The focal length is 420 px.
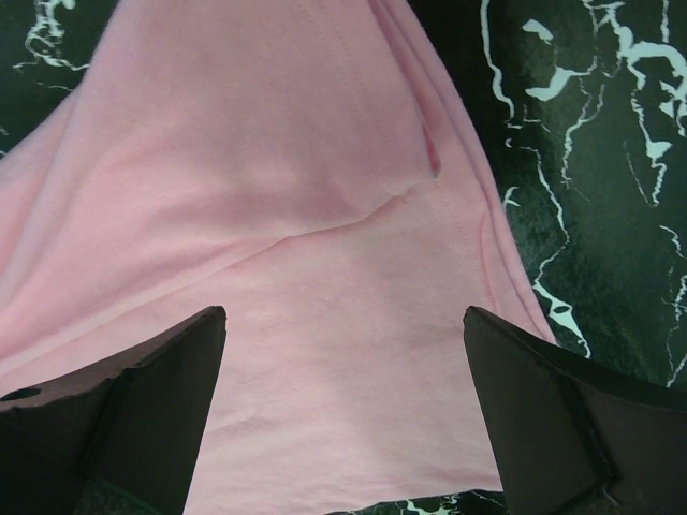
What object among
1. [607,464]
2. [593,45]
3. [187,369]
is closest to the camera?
[607,464]

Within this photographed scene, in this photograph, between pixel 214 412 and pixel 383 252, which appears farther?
pixel 214 412

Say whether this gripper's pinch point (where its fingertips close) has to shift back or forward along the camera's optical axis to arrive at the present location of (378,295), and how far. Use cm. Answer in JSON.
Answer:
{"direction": "forward", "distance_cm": 7.2}

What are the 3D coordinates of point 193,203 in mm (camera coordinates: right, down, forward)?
(-74, -28, 203)

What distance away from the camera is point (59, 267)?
238mm

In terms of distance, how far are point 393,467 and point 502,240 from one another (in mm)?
185

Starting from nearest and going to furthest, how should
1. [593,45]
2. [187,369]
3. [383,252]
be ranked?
[187,369] → [593,45] → [383,252]

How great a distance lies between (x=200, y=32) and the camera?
0.161m

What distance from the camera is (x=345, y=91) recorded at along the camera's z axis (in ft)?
0.553

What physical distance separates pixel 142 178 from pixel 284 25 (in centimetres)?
9.9

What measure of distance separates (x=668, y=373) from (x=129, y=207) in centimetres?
29.2

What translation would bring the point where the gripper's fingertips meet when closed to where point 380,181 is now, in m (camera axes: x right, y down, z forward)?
(0.016, -0.054, 0.031)

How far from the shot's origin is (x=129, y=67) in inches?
6.44

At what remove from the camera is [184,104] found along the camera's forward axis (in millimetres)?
178

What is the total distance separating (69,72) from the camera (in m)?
0.188

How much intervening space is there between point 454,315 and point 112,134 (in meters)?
0.184

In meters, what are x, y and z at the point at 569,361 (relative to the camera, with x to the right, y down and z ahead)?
(0.050, 0.022, 0.094)

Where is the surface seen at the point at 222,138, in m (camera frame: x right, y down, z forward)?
(-0.055, -0.054, 0.185)

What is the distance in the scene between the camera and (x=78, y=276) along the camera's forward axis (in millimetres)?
238

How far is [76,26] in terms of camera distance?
177mm

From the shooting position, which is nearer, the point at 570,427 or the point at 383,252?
the point at 570,427

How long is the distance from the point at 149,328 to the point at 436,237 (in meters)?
0.182

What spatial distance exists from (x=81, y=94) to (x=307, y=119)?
9.3cm

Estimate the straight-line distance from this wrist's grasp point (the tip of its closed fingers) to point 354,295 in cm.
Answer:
7.4

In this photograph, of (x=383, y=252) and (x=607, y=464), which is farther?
(x=383, y=252)

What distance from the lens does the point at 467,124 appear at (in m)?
0.171

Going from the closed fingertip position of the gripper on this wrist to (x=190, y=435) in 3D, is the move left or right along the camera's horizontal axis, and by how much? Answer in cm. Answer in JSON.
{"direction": "left", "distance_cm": 4.2}
